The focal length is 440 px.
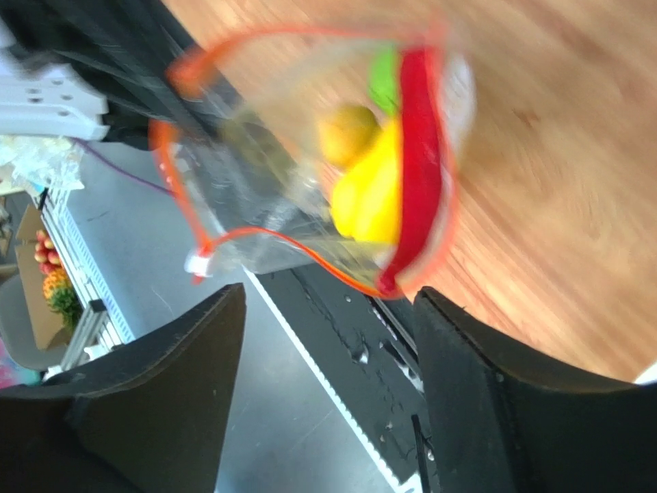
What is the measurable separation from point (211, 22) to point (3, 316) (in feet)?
4.026

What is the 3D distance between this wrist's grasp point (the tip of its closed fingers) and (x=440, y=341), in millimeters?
51

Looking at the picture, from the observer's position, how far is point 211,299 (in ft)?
0.423

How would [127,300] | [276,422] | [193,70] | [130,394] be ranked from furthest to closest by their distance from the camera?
[127,300], [276,422], [193,70], [130,394]

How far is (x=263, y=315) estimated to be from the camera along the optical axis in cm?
59.7

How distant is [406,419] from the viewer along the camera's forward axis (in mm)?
475

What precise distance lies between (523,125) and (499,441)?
0.360 m

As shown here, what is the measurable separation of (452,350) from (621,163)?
0.322 m

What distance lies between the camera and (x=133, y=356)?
8.7cm

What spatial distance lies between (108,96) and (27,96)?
32.2 cm

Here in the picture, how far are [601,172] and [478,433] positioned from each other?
33.6cm

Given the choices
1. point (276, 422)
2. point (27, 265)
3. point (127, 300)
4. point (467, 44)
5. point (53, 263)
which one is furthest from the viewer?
point (27, 265)

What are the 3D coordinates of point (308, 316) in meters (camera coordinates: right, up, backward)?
(-0.024, -0.086, -0.543)

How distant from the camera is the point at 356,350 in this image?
50.7 cm

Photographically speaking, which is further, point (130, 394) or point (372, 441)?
point (372, 441)

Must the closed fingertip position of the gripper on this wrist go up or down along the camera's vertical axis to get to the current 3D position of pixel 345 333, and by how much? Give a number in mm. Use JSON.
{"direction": "down", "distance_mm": 85}

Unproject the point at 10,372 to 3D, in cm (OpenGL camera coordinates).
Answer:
(-222.3, -88.3, -305.1)

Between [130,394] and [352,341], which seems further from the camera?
[352,341]

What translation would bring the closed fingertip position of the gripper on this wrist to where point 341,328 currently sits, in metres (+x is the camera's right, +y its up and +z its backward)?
(0.017, -0.079, -0.367)

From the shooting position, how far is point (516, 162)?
38.1 cm

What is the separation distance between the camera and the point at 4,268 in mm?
3656

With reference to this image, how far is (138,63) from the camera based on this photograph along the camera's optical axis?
0.617 ft

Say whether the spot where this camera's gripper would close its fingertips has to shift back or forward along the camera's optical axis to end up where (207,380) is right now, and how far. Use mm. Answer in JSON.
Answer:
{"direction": "back", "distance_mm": 46}

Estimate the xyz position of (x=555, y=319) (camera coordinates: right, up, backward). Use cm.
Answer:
(19.5, -6.3, -37.7)

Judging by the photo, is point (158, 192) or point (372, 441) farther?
point (158, 192)

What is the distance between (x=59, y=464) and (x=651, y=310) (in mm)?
397

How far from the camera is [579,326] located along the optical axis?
36.6 cm
